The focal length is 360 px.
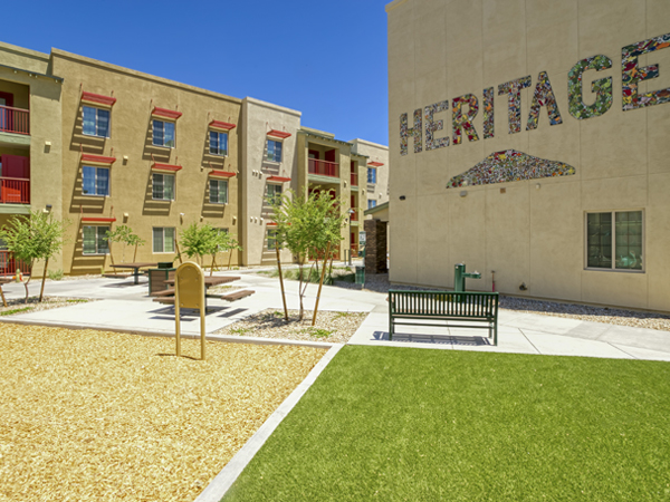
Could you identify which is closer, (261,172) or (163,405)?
(163,405)

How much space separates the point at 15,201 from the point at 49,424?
19.4 metres

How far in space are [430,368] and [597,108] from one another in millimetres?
9226

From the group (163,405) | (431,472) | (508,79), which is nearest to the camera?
(431,472)

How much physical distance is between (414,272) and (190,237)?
8.18 m

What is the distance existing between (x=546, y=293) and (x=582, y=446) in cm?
853

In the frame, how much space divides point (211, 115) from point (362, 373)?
2328 cm

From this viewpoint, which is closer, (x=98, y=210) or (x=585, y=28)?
(x=585, y=28)

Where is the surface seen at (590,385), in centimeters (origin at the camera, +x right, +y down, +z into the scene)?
(325, 171, 459)

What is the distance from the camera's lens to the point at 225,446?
11.1 ft

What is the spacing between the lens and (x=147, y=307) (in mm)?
9984

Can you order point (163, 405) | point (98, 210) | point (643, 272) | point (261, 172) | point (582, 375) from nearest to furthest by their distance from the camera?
1. point (163, 405)
2. point (582, 375)
3. point (643, 272)
4. point (98, 210)
5. point (261, 172)

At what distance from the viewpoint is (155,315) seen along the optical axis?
29.3 feet

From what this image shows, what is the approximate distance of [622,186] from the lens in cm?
941

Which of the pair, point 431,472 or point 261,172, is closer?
point 431,472

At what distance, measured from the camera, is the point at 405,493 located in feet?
8.87

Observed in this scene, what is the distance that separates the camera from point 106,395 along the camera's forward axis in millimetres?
4434

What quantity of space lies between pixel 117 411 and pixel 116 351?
2460 mm

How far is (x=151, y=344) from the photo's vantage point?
6.65 meters

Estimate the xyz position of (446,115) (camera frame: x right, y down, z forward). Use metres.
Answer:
(3.96, -4.83, 12.84)

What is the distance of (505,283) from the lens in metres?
11.6

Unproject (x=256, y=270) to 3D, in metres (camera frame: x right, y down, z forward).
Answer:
(-4.91, 1.22, 22.47)

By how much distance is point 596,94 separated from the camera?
981 centimetres
